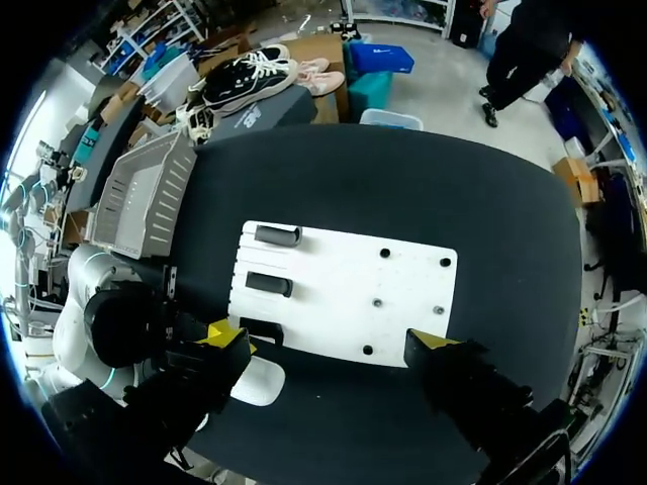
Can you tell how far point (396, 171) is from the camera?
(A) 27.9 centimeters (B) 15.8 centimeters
(A)
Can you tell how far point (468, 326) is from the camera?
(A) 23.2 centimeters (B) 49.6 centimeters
(A)
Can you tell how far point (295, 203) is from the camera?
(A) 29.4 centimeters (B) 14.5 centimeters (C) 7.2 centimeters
(A)
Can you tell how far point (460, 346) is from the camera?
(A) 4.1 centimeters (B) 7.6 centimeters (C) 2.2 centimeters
(B)
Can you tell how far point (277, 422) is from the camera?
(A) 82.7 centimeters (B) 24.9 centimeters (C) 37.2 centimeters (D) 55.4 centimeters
(B)
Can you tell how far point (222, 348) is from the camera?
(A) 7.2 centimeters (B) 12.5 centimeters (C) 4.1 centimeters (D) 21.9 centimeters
(A)
